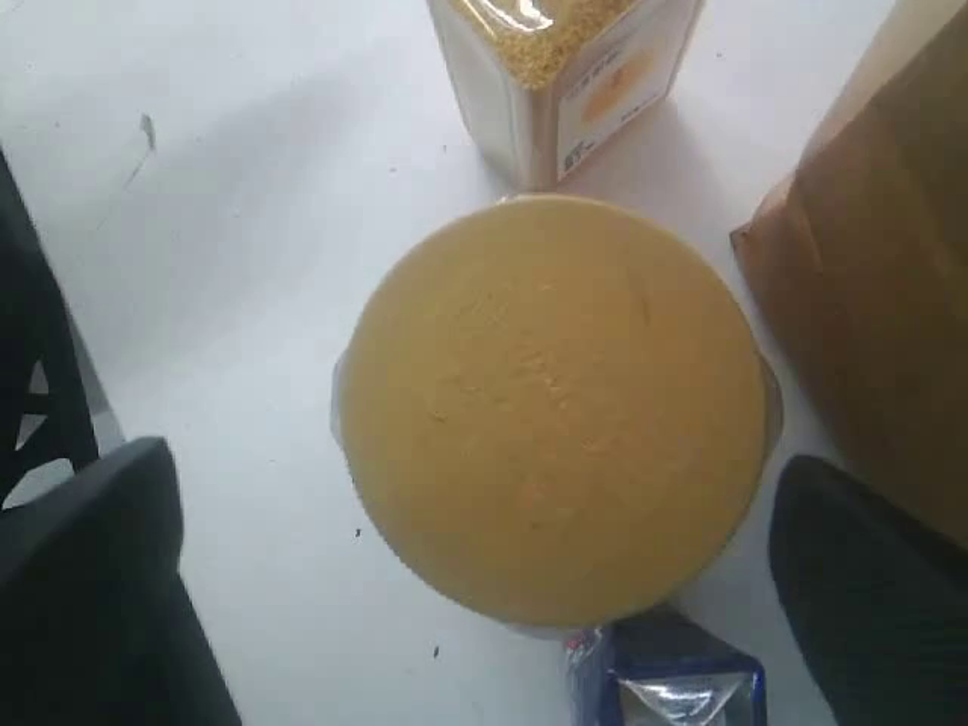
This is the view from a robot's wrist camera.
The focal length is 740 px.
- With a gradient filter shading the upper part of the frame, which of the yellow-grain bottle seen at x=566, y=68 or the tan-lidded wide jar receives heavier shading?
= the yellow-grain bottle
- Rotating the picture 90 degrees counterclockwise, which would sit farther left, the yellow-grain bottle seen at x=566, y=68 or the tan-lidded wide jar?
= the yellow-grain bottle
